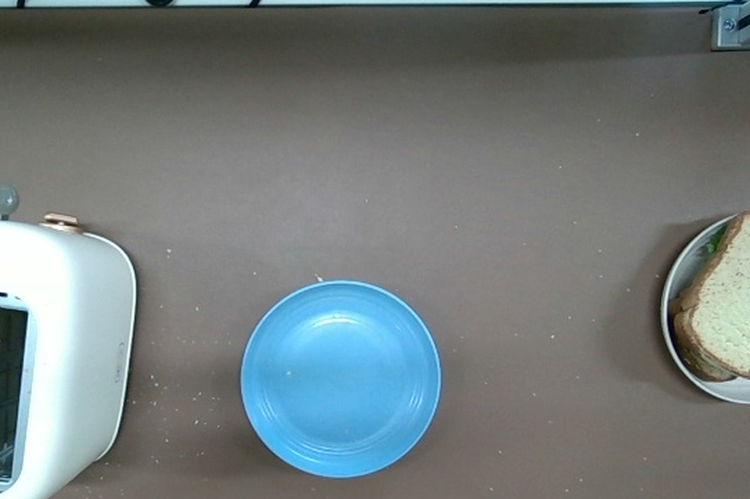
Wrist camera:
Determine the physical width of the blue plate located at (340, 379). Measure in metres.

around 0.199 metres

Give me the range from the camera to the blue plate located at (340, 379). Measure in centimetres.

around 55.0 centimetres

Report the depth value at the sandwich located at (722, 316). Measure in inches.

around 20.3 inches

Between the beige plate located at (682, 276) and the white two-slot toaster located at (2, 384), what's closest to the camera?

the white two-slot toaster

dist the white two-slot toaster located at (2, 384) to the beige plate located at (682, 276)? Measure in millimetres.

around 646 millimetres

